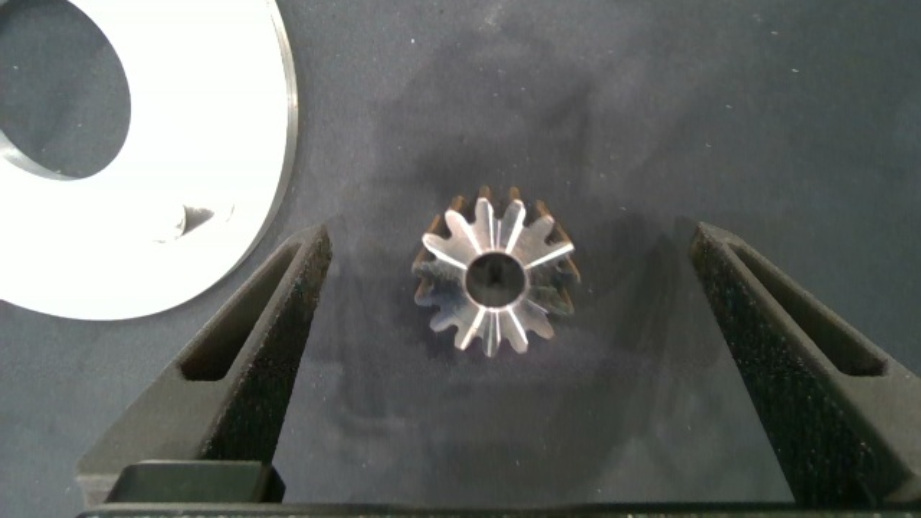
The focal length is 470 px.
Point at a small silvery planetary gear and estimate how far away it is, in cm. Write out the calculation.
Location: (494, 266)
Opposite edges: (438, 305), (563, 232)
Size in pixels = sqrt((563 - 438)^2 + (305 - 232)^2) = 145 px
Real size ≈ 3.5 cm
Distance = focal length * real size / size in pixels = 470 * 3.5 / 145 = 11.3 cm
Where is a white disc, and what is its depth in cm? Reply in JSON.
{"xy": [101, 258], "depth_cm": 14.4}
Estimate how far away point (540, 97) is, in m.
0.131
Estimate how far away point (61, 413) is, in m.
0.170
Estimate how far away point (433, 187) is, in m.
0.139
